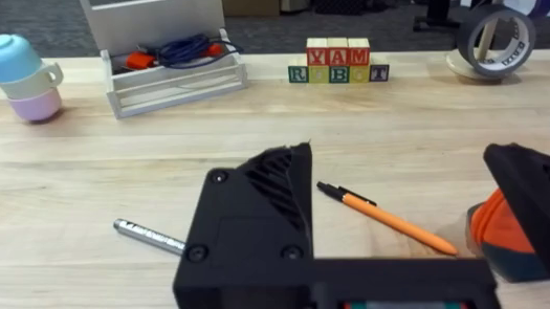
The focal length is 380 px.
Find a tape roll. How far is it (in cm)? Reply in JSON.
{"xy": [499, 66], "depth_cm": 55.8}
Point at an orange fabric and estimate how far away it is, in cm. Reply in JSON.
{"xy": [497, 229], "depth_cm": 30.5}
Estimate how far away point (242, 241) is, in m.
0.107
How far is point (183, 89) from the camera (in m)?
0.545
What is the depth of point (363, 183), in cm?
40.7
